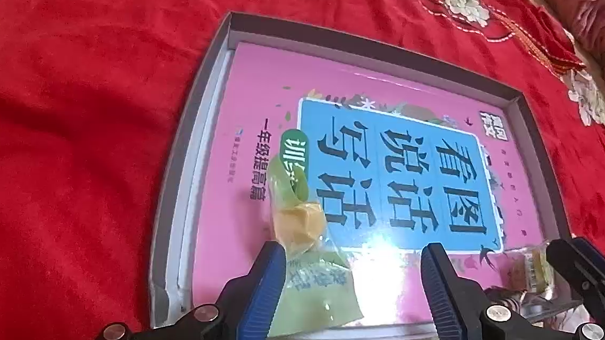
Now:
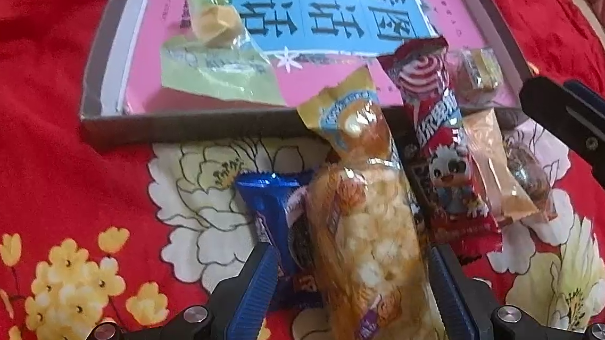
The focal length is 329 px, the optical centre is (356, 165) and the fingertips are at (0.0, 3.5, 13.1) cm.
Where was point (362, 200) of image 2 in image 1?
out of view
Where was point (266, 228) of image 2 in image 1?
out of view
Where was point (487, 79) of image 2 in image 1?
[541, 282]
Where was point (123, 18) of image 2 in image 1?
[184, 173]
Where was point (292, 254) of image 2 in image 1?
out of view
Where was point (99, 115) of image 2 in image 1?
[168, 316]
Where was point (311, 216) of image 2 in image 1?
out of view
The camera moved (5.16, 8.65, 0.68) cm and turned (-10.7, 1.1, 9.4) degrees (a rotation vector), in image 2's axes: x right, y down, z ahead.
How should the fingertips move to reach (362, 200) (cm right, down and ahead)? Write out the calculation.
Same point in image 1: out of view, so can't triangulate
Estimated depth ≈ 11.7 cm
Right of the camera = (x - centre x) · depth / focal length = (362 - 356) · 11.7 / 329 = 0.2 cm
Down from the camera = (y - centre y) · depth / focal length = (200 - 165) · 11.7 / 329 = 1.2 cm
From the fingertips = (right, down, depth) - fingertips = (0.2, 1.2, 11.7) - (0.0, 3.5, 13.1) = (0.2, -2.3, -1.4) cm
Between the fingers? no
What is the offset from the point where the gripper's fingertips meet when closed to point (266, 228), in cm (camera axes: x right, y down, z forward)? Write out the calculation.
Same point in image 1: out of view, so can't triangulate
Estimated depth ≈ 14.9 cm
Right of the camera ≈ -4.2 cm
Down from the camera ≈ 3.0 cm
From the fingertips = (right, down, depth) - fingertips = (-4.2, 3.0, 14.9) - (0.0, 3.5, 13.1) = (-4.2, -0.5, 1.8) cm
Between the fingers? no
